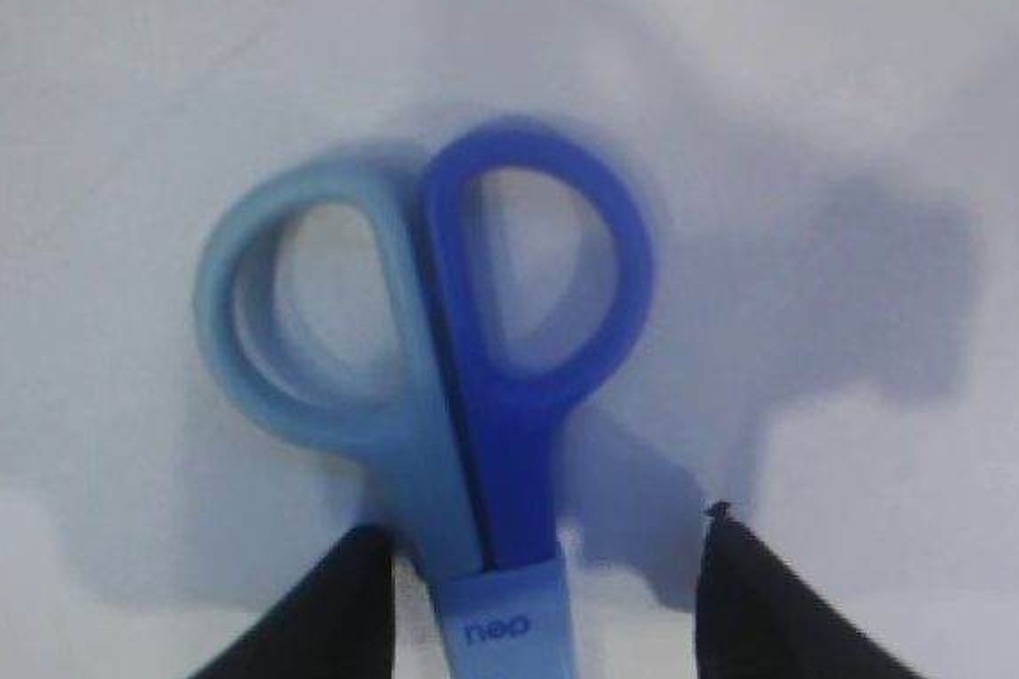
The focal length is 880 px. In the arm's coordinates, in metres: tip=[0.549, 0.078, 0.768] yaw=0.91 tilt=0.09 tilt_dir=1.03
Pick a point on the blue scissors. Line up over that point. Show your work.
Blue scissors: pixel (476, 440)
Spot straight below the gripper: (544, 586)
Error right in the image: about -0.009 m
Error up in the image: about 0.023 m
Image right, in the arm's axes = (cos(yaw), sin(yaw)) = (cos(0.91), sin(0.91)) = (0.614, 0.790)
Image up, in the arm's axes = (-sin(yaw), cos(yaw)) = (-0.790, 0.614)
Move = error right * image right + error up * image up = -0.009 * (0.614, 0.790) + 0.023 * (-0.790, 0.614) = (-0.024, 0.007) m
Goal = tip + move = (0.549, 0.078) + (-0.024, 0.007) = (0.525, 0.085) m
Distance to move = sqrt((-0.024)^2 + 0.007^2) = 0.025 m
Already lined up (within 0.02 m)? 0.025 >= 0.02, so no
